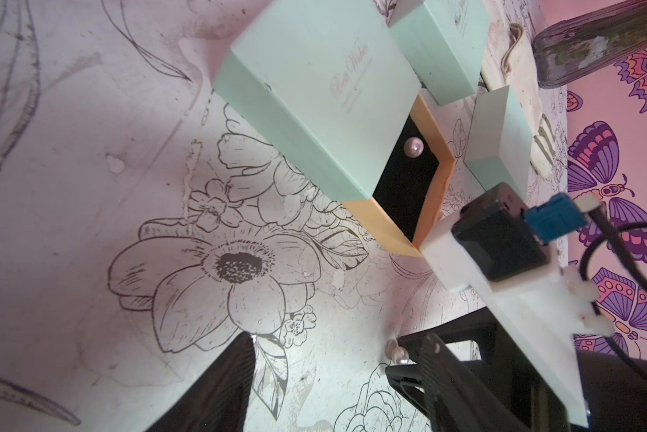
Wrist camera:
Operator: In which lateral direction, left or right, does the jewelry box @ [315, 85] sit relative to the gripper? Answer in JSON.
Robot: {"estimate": "left"}
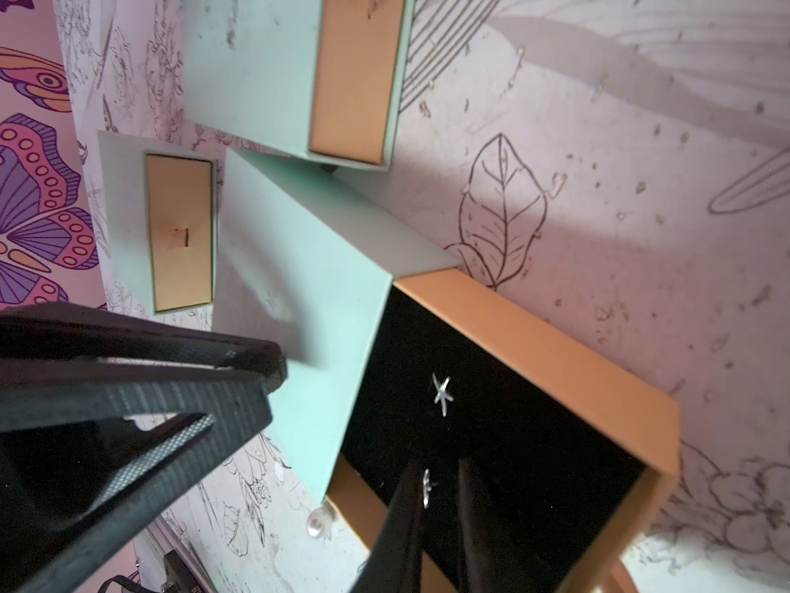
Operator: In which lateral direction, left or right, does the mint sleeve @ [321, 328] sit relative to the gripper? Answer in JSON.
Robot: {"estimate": "left"}
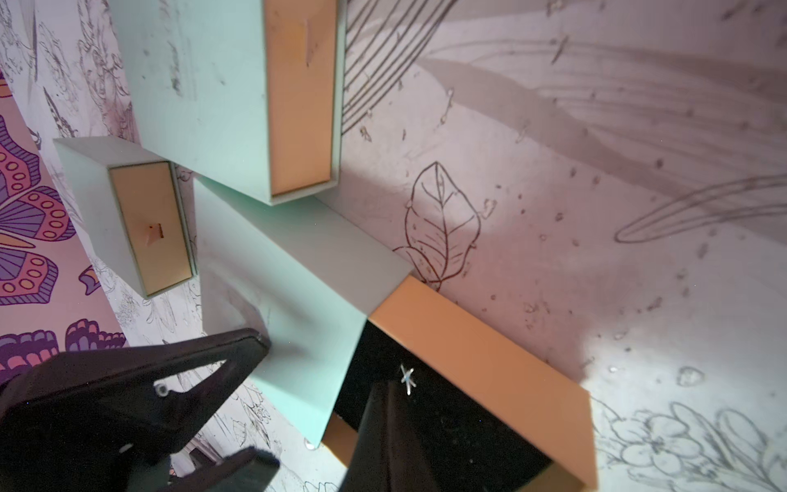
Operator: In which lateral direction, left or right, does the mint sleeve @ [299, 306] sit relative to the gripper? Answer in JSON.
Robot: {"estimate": "left"}
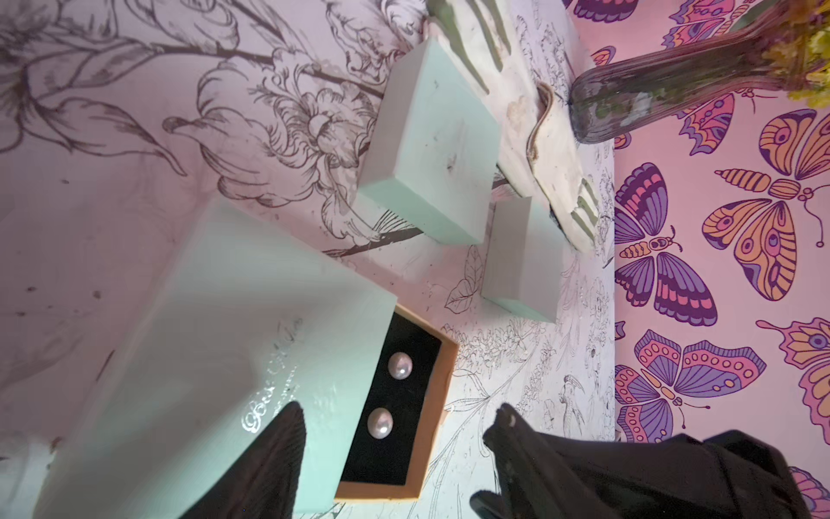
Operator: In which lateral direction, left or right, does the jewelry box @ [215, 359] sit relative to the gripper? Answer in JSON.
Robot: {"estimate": "left"}
